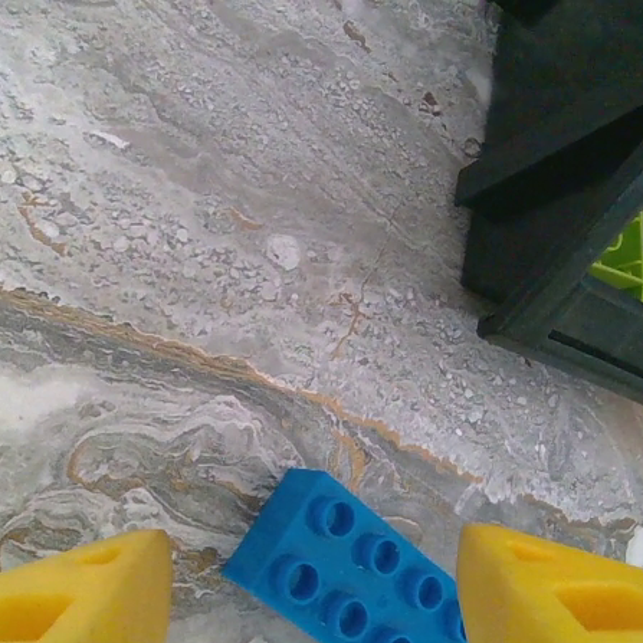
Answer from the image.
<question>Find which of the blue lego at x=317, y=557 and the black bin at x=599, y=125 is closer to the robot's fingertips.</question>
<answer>the blue lego</answer>
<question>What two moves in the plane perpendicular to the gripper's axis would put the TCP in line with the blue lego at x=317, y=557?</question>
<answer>right: 0.2 cm, then down: 2.9 cm</answer>
